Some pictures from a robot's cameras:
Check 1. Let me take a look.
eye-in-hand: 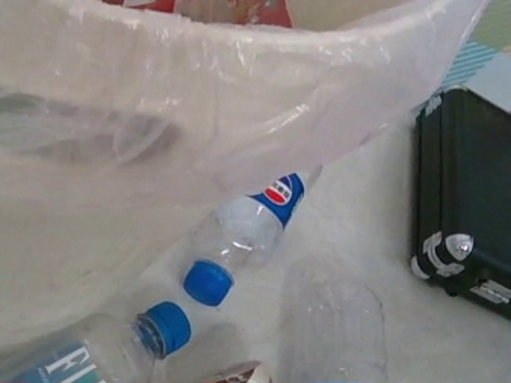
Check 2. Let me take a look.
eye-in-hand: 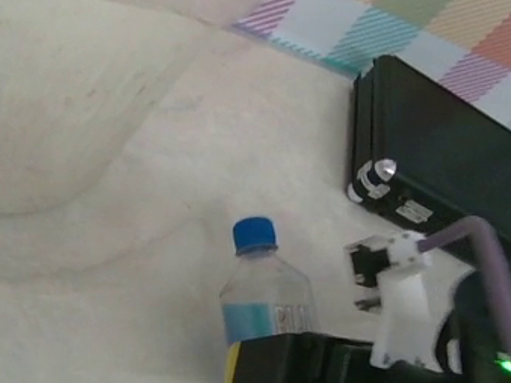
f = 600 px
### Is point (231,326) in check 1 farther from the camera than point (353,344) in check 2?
Yes.

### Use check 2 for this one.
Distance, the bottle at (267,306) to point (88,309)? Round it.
5in.

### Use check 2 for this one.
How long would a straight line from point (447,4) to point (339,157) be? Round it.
10in.

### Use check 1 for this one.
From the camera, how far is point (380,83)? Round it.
6in.

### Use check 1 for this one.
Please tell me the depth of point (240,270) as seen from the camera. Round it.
18in.

